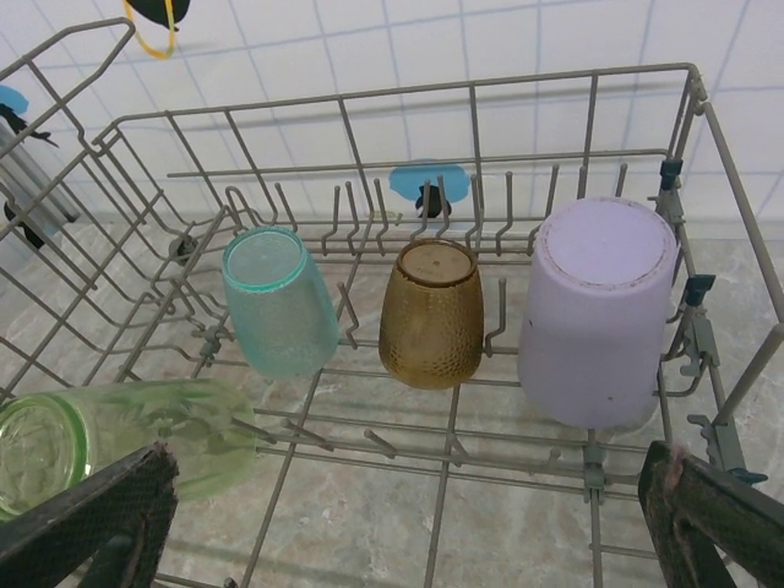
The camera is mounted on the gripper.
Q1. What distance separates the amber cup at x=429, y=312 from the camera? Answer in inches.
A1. Around 11.2 in.

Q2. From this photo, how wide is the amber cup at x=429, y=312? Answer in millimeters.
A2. Probably around 64 mm.

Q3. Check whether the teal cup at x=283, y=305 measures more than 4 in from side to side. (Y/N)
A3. N

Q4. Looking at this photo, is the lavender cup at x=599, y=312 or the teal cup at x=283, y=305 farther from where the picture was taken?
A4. The teal cup, by depth.

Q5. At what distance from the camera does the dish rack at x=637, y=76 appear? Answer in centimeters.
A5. 38.7 cm.

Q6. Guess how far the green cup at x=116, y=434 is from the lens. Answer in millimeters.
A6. The camera is 231 mm from the green cup at x=116, y=434.

